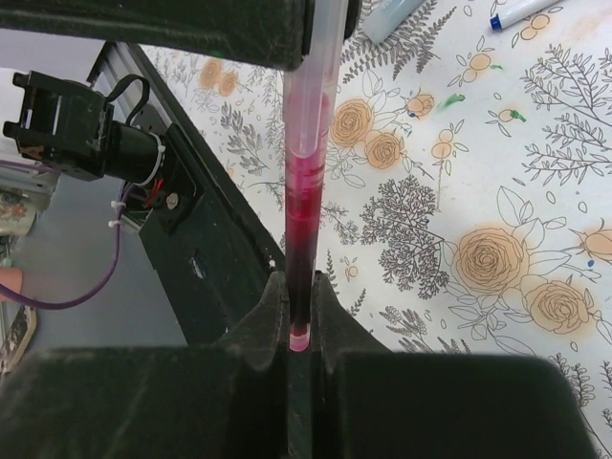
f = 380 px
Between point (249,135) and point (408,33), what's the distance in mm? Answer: 168
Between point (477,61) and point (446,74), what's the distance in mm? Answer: 20
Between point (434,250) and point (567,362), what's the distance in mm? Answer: 90
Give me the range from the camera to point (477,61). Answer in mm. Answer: 241
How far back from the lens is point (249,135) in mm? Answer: 366
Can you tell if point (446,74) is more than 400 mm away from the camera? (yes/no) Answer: No
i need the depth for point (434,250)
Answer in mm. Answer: 238
